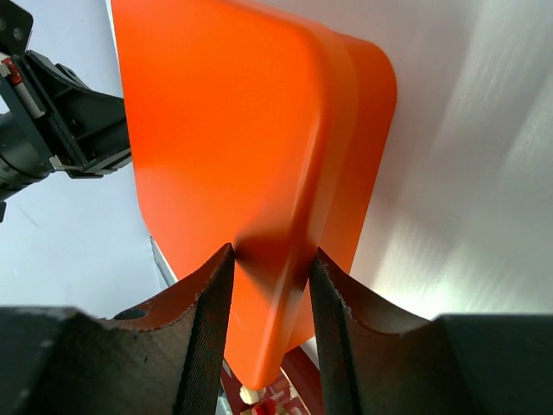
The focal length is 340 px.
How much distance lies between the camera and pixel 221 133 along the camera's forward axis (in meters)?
0.135

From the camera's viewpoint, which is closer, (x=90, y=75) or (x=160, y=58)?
(x=160, y=58)

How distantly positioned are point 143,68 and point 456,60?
6.29 inches

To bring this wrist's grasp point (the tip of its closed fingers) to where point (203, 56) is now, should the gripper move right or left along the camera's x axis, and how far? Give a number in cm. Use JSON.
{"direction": "left", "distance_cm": 2.6}

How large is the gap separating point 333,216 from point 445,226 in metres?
0.044

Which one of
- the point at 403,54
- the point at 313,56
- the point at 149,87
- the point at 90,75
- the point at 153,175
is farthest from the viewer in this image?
the point at 90,75

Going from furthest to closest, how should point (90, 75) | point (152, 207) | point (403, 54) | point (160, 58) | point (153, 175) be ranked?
point (90, 75) > point (152, 207) > point (153, 175) > point (160, 58) > point (403, 54)

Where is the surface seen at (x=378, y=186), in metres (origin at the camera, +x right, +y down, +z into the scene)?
(0.047, -0.010, 0.156)

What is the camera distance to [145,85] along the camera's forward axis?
0.194 meters

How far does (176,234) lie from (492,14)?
18.5 cm

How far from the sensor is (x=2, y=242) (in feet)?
2.178

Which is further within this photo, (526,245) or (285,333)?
(285,333)

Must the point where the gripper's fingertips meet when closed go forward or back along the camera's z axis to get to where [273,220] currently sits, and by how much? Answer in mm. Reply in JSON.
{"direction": "back", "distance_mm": 30}

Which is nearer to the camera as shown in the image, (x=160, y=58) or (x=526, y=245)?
(x=526, y=245)

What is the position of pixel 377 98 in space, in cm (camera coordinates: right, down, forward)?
(3.7, -4.0, 12.4)

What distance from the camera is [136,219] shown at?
0.808m

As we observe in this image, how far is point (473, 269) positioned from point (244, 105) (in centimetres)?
10.4

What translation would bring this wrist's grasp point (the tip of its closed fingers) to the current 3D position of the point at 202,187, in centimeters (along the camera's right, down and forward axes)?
(-3.3, -2.7, 1.2)

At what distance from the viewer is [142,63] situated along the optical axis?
18.9 cm

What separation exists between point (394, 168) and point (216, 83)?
8.1cm

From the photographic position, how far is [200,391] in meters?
0.079

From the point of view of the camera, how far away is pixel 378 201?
15.9 cm

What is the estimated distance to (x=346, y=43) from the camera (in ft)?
0.393

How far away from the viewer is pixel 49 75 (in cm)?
26.4

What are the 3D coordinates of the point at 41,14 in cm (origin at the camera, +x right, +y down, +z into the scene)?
(-36.7, -30.0, 52.2)

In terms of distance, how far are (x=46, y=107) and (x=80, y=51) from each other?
0.399m

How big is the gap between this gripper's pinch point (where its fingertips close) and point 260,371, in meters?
0.059
